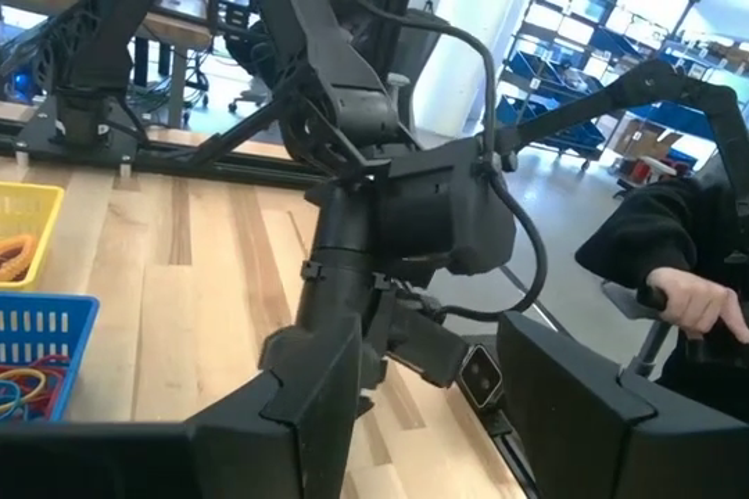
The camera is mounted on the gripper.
The side-to-side move that centers the gripper on the blue basket at pixel (10, 327) is twenty-seven centimetres to the left.
To be level with the blue basket at pixel (10, 327), the gripper must still advance seventeen centimetres.
